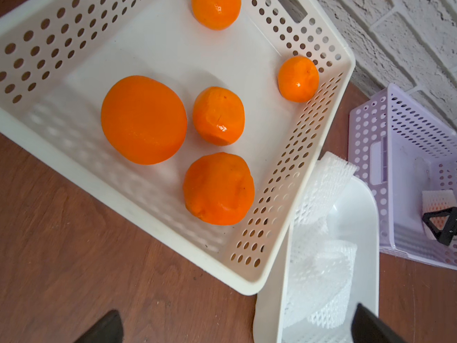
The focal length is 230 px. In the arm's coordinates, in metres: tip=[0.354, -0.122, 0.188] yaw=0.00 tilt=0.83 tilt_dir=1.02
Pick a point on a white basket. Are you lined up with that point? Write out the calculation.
White basket: at (30, 51)
Spot straight below the gripper: (155, 267)
Offset right in the image ≈ -0.111 m
Offset up in the image ≈ 0.156 m
Image right, in the arm's axes = (cos(yaw), sin(yaw)) = (cos(0.00), sin(0.00)) = (1.000, 0.000)
Image up, in the arm's axes = (-sin(yaw), cos(yaw)) = (0.000, 1.000)
Move = offset right × image right + offset up × image up = -0.111 × (1.000, 0.000) + 0.156 × (0.000, 1.000) = (-0.111, 0.156) m
New position = tip + move = (0.354, -0.122) + (-0.111, 0.156) = (0.243, 0.034) m
Length of the move = √((-0.111)² + 0.156²) = 0.191 m
Lined up (within 0.02 m)? 0.191 ≥ 0.02, so no
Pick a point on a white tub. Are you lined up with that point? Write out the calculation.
White tub: at (361, 220)
Spot straight below the gripper: (155, 267)
Offset right in the image ≈ 0.278 m
Offset up in the image ≈ 0.049 m
Image right, in the arm's axes = (cos(yaw), sin(yaw)) = (cos(0.00), sin(0.00)) = (1.000, 0.000)
Image up, in the arm's axes = (-sin(yaw), cos(yaw)) = (0.000, 1.000)
Move = offset right × image right + offset up × image up = 0.278 × (1.000, 0.000) + 0.049 × (0.000, 1.000) = (0.278, 0.049) m
New position = tip + move = (0.354, -0.122) + (0.278, 0.049) = (0.632, -0.073) m
Length of the move = √(0.278² + 0.049²) = 0.282 m
Lined up (within 0.02 m)? 0.282 ≥ 0.02, so no
